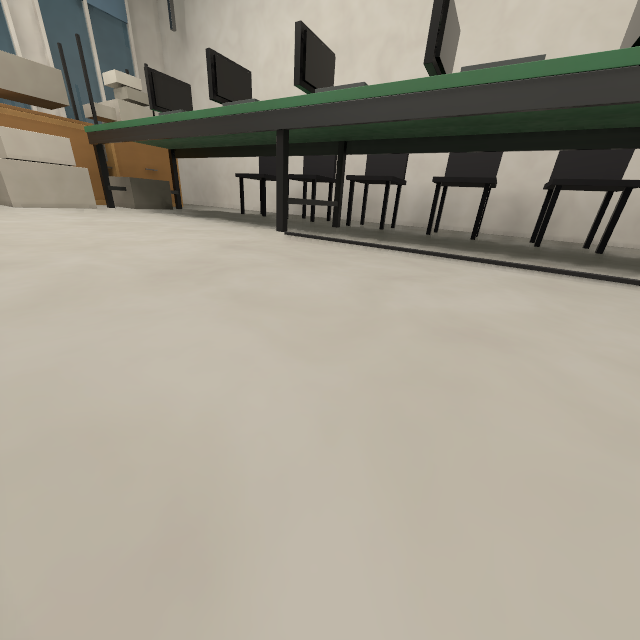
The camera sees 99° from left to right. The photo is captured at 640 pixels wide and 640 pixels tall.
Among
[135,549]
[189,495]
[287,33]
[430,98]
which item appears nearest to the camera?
[135,549]

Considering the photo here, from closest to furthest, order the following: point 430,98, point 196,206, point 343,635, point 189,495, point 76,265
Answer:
1. point 343,635
2. point 189,495
3. point 76,265
4. point 430,98
5. point 196,206

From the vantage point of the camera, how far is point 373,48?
3.058m

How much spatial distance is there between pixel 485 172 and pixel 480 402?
9.111 feet

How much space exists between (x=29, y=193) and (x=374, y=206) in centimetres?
345.0

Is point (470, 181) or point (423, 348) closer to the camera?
point (423, 348)

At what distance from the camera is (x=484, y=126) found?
1.661 m

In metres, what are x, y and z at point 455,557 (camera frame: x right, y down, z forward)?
(0.088, 0.154, 0.178)

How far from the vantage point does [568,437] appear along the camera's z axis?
283mm

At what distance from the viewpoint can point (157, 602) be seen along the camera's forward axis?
0.491 ft

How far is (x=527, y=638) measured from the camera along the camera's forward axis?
146 mm

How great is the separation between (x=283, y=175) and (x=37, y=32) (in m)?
4.583

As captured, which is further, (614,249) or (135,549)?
(614,249)

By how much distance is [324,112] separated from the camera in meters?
1.478

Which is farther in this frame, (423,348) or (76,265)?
(76,265)

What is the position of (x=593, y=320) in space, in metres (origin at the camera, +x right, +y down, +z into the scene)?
(0.620, 0.001, 0.621)

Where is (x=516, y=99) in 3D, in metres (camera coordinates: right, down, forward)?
(0.777, -0.871, 1.083)

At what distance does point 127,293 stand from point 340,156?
2.245m

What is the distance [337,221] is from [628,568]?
2552 mm

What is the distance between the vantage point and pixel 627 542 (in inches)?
7.61

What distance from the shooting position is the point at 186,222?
206.5 centimetres

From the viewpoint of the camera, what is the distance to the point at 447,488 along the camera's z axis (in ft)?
0.729

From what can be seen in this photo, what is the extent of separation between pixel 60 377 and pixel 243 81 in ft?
9.156
